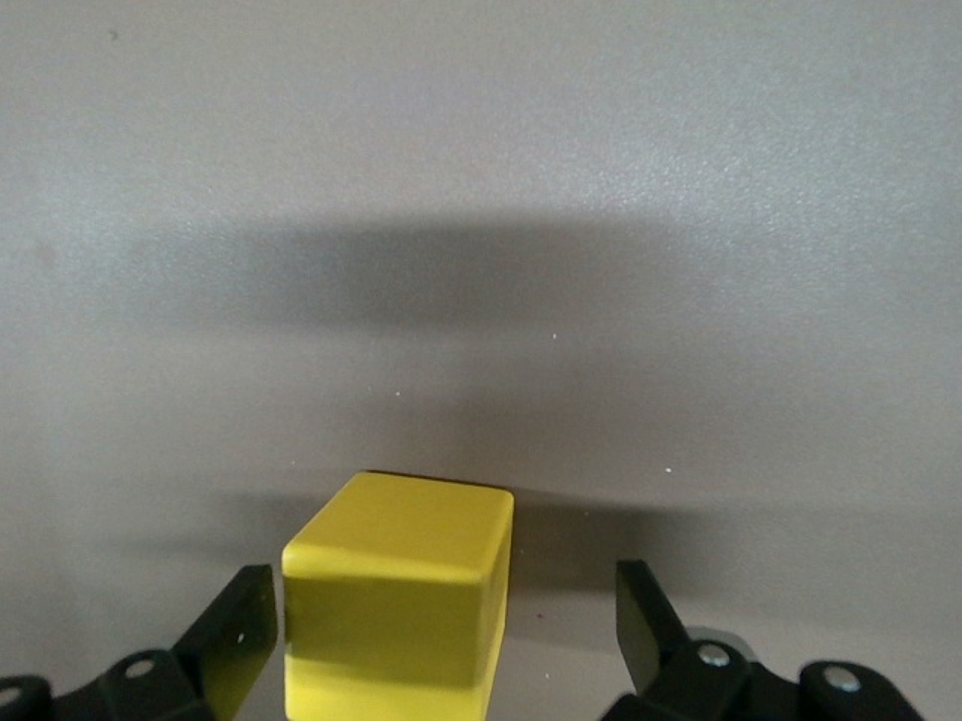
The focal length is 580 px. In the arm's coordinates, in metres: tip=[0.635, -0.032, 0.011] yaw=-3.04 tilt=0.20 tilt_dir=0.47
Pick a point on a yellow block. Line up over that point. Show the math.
Yellow block: pixel (396, 574)
Going straight down, the gripper lands at: (446, 574)
Error right in the image ≈ -0.005 m
Error up in the image ≈ 0.016 m
Image right, in the arm's axes = (cos(yaw), sin(yaw)) = (cos(-3.04), sin(-3.04)) = (-0.995, -0.101)
Image up, in the arm's axes = (-sin(yaw), cos(yaw)) = (0.101, -0.995)
Move = error right × image right + error up × image up = -0.005 × (-0.995, -0.101) + 0.016 × (0.101, -0.995) = (0.007, -0.015) m
New position = tip + move = (0.635, -0.032) + (0.007, -0.015) = (0.642, -0.047) m
Length of the move = √(0.007² + (-0.015)²) = 0.017 m
Lined up before moving (within 0.02 m)? 0.017 < 0.02, so yes
